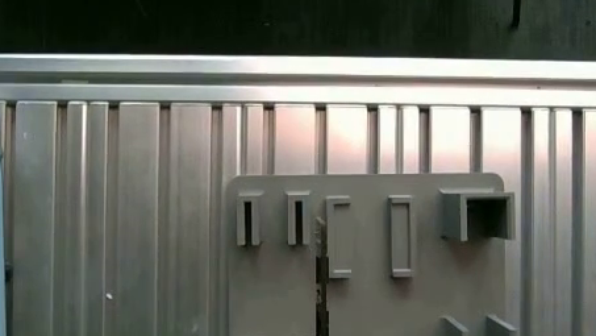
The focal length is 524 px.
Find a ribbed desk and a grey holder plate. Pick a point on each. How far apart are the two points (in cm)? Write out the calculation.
Ribbed desk: pixel (132, 254), depth ≈ 39.5 cm
Grey holder plate: pixel (394, 313), depth ≈ 38.8 cm
Offset in the image plane ≈ 20.1 cm
Depth offset = 39.5 − 38.8 = 0.7 cm
Total distance = √(offset in the image plane² + depth offset²) = √(20.1² + 0.7²) = 20.1 cm
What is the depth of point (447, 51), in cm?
121.6
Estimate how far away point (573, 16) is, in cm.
122.5
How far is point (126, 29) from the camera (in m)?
1.22
